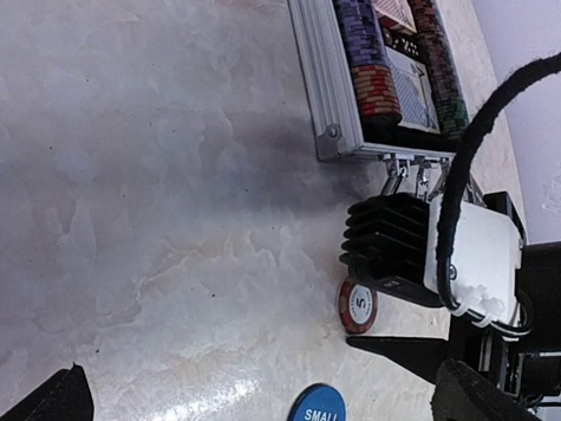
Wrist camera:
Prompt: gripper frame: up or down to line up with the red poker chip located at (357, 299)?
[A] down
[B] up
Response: A

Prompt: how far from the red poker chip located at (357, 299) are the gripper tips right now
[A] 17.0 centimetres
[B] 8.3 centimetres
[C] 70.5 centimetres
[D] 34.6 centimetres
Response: A

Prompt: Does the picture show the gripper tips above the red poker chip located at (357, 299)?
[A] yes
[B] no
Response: B

